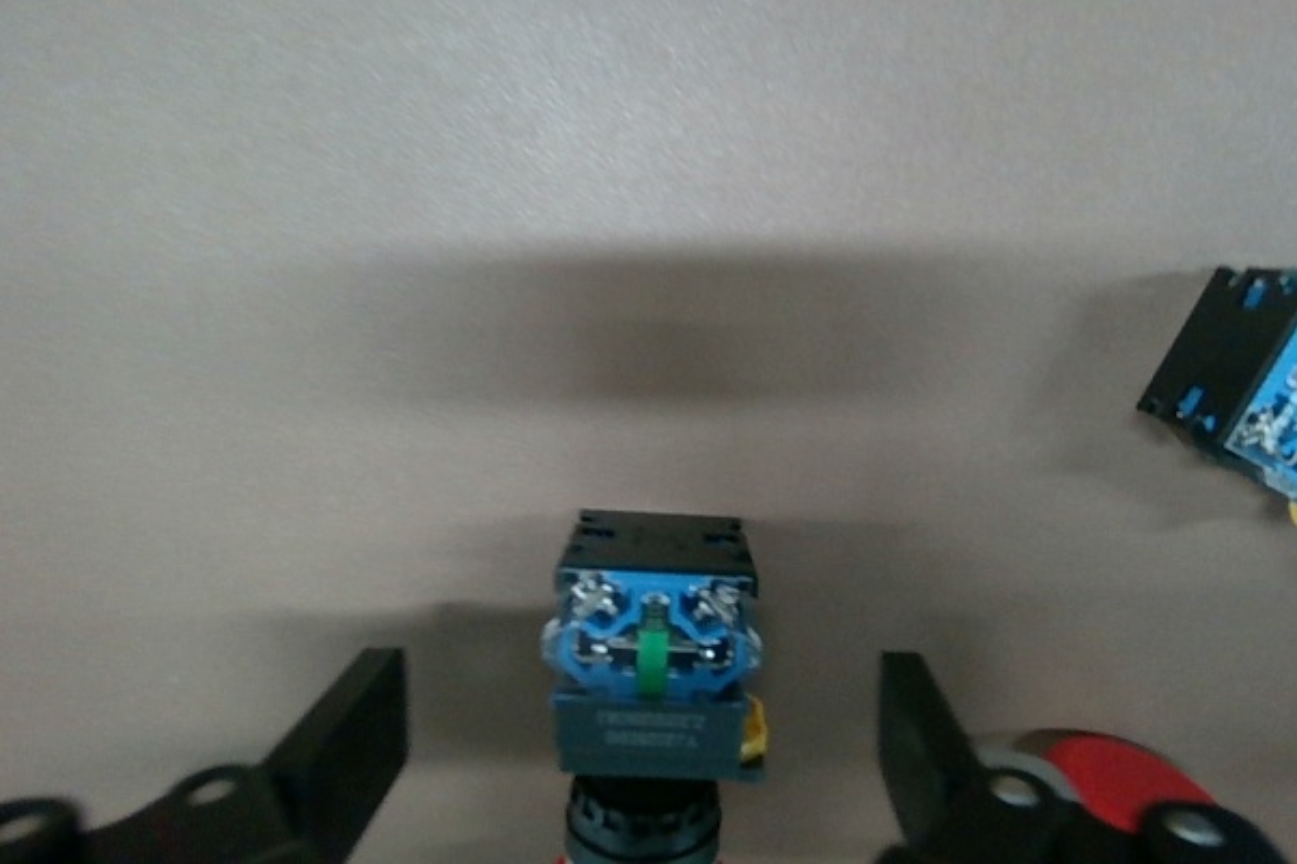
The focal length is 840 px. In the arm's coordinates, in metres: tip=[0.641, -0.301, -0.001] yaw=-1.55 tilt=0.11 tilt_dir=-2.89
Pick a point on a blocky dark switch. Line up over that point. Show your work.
Blocky dark switch: at (649, 660)
Where the gripper would land: (643, 671)
Offset right in the picture: about 0.001 m
Offset up in the picture: about 0.014 m
Picture right, in the arm's axes = (cos(yaw), sin(yaw)) = (cos(-1.55), sin(-1.55)) = (0.021, -1.000)
Picture up, in the arm's axes = (-sin(yaw), cos(yaw)) = (1.000, 0.021)
Move = offset right * picture right + offset up * picture up = 0.001 * (0.021, -1.000) + 0.014 * (1.000, 0.021) = (0.014, -0.001) m
Goal = tip + move = (0.641, -0.301) + (0.014, -0.001) = (0.655, -0.302) m
Distance to move = sqrt(0.014^2 + (-0.001)^2) = 0.014 m
Lined up already (within 0.02 m)? 0.014 < 0.02, so yes
